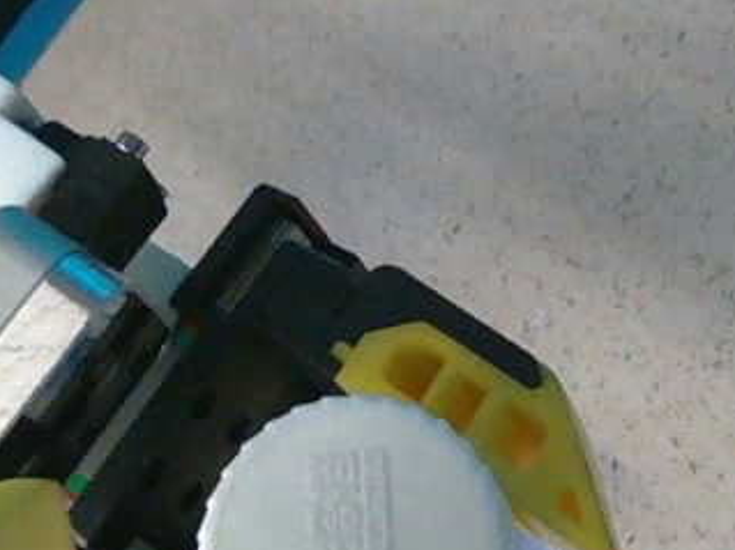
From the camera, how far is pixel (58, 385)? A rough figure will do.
I'd say 13 cm.

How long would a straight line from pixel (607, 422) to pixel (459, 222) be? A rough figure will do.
My estimate is 12 cm.

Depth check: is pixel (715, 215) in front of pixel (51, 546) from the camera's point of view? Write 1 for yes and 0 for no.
0

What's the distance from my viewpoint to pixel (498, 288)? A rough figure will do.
I'd say 43 cm.

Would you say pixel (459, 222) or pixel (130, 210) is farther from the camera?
Probably pixel (459, 222).

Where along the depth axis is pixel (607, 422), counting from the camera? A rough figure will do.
Somewhere near 38 cm.

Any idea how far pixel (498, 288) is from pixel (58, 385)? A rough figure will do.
approx 31 cm

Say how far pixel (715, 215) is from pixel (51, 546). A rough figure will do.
Close to 35 cm.

